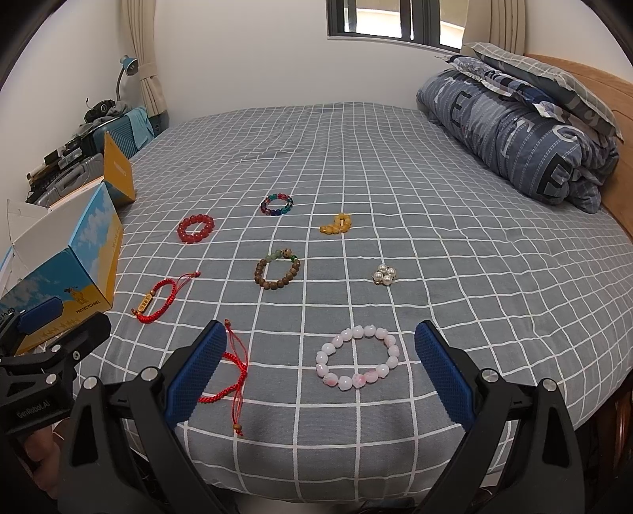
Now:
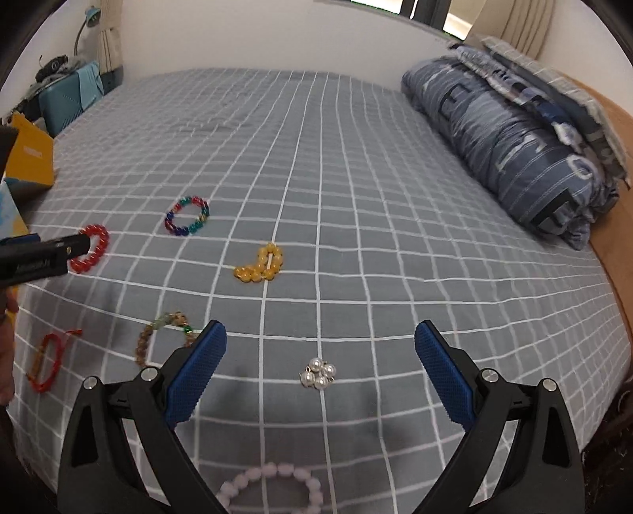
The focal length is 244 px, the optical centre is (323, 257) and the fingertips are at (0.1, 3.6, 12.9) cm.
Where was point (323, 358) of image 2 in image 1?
[386, 265]
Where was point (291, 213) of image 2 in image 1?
[351, 198]
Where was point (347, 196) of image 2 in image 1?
[388, 187]
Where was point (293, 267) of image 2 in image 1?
[359, 225]
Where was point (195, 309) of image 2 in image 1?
[297, 248]
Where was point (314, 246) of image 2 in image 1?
[370, 214]
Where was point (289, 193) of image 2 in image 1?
[346, 188]
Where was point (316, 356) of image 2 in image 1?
[382, 264]
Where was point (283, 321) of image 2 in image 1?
[358, 249]
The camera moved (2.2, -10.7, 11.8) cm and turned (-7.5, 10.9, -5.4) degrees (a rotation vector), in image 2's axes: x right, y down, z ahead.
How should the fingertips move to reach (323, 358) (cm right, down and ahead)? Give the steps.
Same point in image 1: (386, 265)
Lens distortion: small
Corrected for the turn = (386, 265) rotated by (7.5, -10.9, 5.4) degrees = (339, 237)
Parallax in y = 237 - 358 = -121 px
Pixels from centre = 237 - 257 = -20 px
Depth = (focal length × move down - pixels from centre × move ahead) / parallax = (244 × (-10.7) - (-20) × 11.8) / (-121) = (-2610.8 - (-236)) / (-121) = -2374.8 / (-121) = 19.6 cm
Right of the camera ≈ 0.0 cm
Down from the camera ≈ 8.6 cm
Offset = (right, down, depth) - fingertips = (0.0, 8.6, 19.6) - (0.1, 3.6, 12.9) = (-0.1, 5.0, 6.7) cm
Would closing now pinch that exact spot? no
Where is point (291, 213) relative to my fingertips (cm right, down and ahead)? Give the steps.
Same point in image 1: (351, 198)
Lens distortion: small
Corrected for the turn = (351, 198) rotated by (7.5, -10.9, 5.4) degrees = (312, 164)
Parallax in y = 164 - 213 = -49 px
Pixels from centre = 164 - 257 = -93 px
Depth = (focal length × move down - pixels from centre × move ahead) / parallax = (244 × (-10.7) - (-93) × 11.8) / (-49) = (-2610.8 - (-1097.4)) / (-49) = -1513.4 / (-49) = 30.9 cm
Right of the camera = (x - centre x) × depth / focal length = (291 - 323) × 30.9 / 244 = -4.1 cm
Down from the camera = (y - centre y) × depth / focal length = (213 - 257) × 30.9 / 244 = -5.6 cm
Offset = (right, down, depth) - fingertips = (-4.1, -5.6, 30.9) - (0.1, 3.6, 12.9) = (-4.2, -9.2, 18.0) cm
Would closing now pinch that exact spot? no
